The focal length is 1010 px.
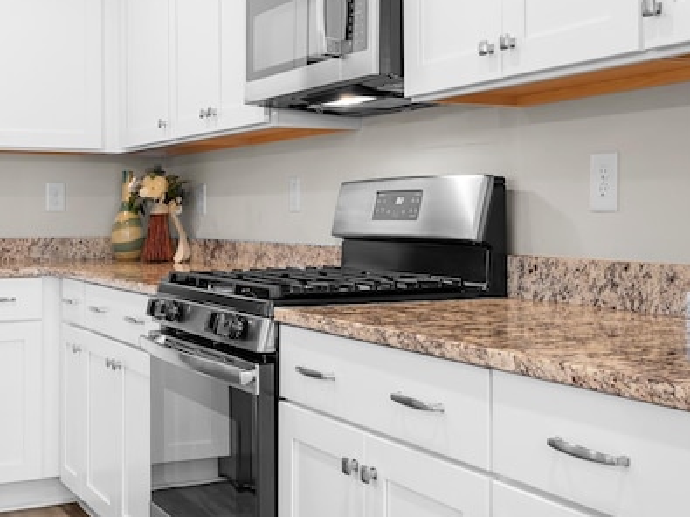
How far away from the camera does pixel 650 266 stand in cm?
207

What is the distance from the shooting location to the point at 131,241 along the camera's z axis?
14.3ft

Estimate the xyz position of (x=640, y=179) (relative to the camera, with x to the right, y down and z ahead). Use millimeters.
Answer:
(620, -167, 2128)

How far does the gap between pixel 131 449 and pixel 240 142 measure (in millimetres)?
1223

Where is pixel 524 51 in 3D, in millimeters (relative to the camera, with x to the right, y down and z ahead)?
(345, -397, 1928)

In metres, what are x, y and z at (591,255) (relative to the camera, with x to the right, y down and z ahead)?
(0.55, -0.01, 2.25)

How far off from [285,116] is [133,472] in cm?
117

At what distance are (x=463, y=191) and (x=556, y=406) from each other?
3.59ft

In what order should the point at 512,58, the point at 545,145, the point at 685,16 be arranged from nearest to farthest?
the point at 685,16 → the point at 512,58 → the point at 545,145

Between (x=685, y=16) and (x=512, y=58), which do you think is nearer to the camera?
(x=685, y=16)

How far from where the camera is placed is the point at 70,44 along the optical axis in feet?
13.6

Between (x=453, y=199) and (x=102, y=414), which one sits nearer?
(x=453, y=199)

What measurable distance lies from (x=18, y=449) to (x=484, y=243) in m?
2.25

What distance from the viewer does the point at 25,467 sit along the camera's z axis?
3.84m

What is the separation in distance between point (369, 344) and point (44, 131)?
2.71 metres

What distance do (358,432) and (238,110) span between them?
1487mm

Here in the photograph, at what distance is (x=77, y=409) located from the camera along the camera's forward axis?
3666 mm

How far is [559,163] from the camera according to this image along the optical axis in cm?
234

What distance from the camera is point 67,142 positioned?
4.17 m

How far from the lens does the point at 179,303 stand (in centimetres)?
258

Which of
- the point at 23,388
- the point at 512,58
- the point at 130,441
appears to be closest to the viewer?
the point at 512,58

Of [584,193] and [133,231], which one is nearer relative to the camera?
[584,193]

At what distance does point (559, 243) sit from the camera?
2329 mm
